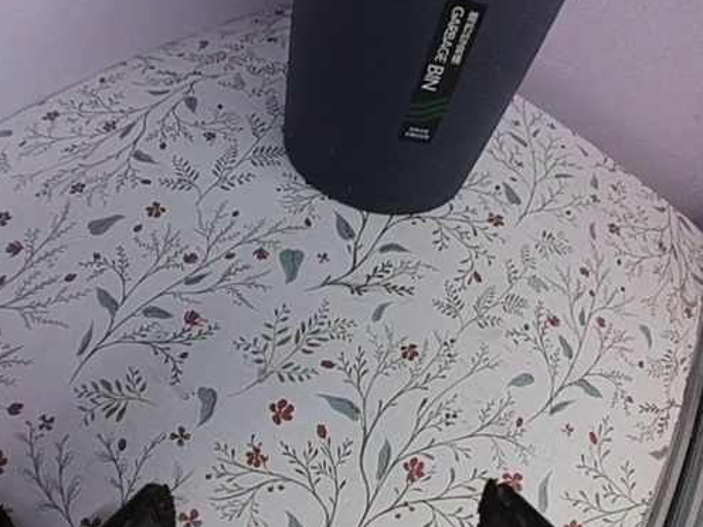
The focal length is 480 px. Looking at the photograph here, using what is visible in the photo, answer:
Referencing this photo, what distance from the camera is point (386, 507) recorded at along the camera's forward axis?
0.280m

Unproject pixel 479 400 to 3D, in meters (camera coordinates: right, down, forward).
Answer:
(0.095, 0.100, 0.339)

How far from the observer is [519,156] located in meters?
0.535

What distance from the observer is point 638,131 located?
59.7 centimetres

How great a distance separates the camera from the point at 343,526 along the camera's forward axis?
26.8 centimetres

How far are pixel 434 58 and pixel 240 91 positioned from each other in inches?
11.03

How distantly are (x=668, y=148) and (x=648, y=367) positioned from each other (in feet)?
1.203

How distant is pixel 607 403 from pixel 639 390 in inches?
1.83

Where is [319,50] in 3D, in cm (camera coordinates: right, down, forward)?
(-2.2, -15.3, 32.4)

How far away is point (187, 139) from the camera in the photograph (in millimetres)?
441

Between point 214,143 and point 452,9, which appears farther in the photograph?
point 214,143

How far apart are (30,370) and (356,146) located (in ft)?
0.967

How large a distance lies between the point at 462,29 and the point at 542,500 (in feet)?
1.057

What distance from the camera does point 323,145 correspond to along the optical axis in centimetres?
38.8

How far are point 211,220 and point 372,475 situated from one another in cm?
23.6

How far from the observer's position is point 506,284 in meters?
0.412

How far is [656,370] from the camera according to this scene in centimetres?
38.9

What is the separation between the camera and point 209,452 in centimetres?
27.8

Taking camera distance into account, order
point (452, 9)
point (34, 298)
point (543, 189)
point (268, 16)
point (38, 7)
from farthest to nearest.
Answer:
1. point (268, 16)
2. point (543, 189)
3. point (38, 7)
4. point (34, 298)
5. point (452, 9)

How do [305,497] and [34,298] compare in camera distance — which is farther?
[34,298]

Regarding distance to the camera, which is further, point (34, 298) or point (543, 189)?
point (543, 189)

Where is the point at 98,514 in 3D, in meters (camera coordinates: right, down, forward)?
(-0.151, 0.152, 0.236)

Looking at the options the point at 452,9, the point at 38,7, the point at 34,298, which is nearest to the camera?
the point at 452,9
